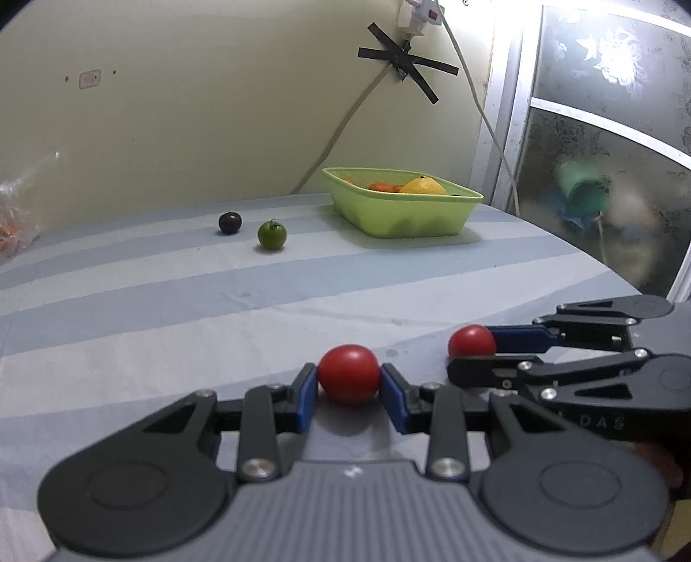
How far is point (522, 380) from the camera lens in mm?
132

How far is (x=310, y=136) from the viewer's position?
46.3cm

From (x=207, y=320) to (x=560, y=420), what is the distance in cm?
20.0

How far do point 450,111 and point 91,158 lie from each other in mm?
640

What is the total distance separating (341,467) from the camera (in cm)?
6.0

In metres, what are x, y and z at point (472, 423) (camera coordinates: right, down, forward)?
(0.038, 0.040, 0.091)

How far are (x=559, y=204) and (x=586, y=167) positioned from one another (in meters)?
0.109

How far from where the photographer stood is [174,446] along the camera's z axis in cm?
6.0

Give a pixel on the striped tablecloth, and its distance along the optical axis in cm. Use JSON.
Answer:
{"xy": [172, 303], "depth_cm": 20.9}

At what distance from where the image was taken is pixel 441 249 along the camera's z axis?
33.5 cm

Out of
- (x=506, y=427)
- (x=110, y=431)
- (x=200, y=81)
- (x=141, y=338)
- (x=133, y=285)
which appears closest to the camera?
(x=506, y=427)

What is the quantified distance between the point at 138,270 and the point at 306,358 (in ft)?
0.608

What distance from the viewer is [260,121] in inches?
16.14

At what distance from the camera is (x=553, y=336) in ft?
0.539

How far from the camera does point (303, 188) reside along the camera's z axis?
19.94 inches

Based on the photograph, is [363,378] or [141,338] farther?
[141,338]

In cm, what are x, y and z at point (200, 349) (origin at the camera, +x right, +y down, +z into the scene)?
(-9.1, 3.2, 17.5)

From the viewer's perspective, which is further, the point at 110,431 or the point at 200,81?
the point at 200,81
